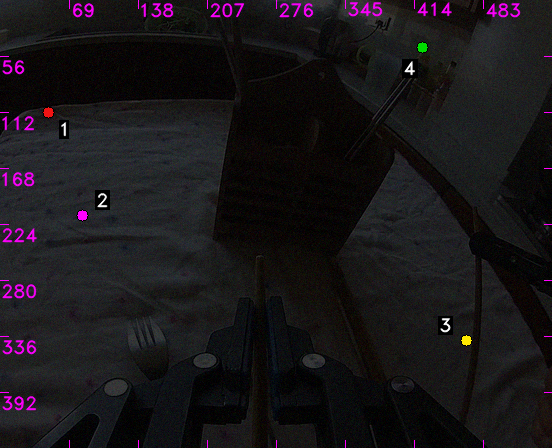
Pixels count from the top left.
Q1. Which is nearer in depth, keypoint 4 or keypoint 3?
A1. keypoint 3

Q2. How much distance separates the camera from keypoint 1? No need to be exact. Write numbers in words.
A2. thirty-six centimetres

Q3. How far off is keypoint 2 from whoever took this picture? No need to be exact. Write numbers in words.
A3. twenty-six centimetres

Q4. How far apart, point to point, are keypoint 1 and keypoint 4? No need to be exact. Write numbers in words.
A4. one hundred forty-eight centimetres

